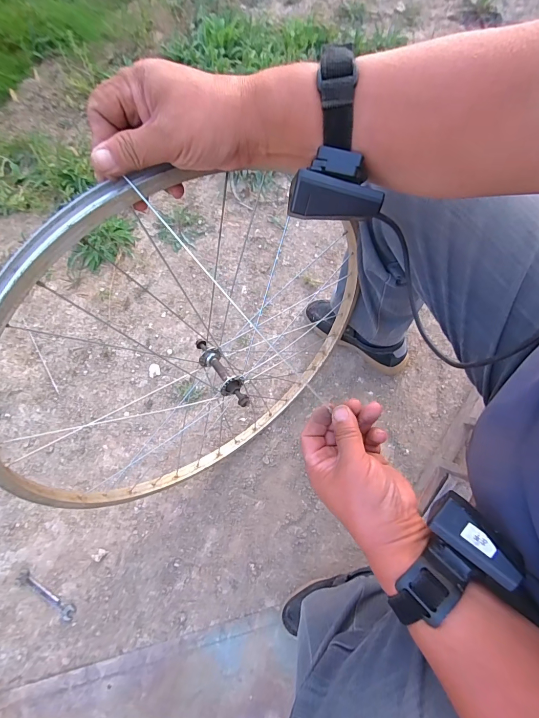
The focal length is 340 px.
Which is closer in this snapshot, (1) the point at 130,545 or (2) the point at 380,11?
(1) the point at 130,545

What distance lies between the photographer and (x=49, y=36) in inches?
49.66

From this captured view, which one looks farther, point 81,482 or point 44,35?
point 44,35

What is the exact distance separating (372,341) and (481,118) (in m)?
0.498

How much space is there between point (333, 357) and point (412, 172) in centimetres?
56.9

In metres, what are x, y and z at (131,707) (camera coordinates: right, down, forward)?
(-0.251, 0.642, 0.592)

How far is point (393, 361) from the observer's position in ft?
2.384

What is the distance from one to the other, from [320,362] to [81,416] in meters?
0.593

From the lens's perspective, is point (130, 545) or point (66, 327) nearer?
point (130, 545)

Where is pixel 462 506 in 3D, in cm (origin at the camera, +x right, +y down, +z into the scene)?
(15.0, 11.6, 24.8)

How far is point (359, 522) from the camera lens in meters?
0.267

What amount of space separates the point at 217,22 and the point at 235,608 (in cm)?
170.9

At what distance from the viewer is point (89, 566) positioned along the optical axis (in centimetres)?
69.9

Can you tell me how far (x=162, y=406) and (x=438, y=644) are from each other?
714mm

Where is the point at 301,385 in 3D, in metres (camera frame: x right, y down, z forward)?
(0.076, 0.066, 0.759)

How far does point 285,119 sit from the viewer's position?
25.3 centimetres

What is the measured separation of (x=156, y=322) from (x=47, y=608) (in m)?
0.666

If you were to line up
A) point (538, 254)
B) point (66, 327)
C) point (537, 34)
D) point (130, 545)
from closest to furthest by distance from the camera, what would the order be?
point (537, 34), point (538, 254), point (130, 545), point (66, 327)

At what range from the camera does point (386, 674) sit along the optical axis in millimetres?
262

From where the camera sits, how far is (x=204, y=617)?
64.5 centimetres

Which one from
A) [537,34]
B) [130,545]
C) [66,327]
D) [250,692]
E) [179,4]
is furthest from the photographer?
[179,4]

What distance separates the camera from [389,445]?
2.369ft

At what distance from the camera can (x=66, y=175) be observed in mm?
1049
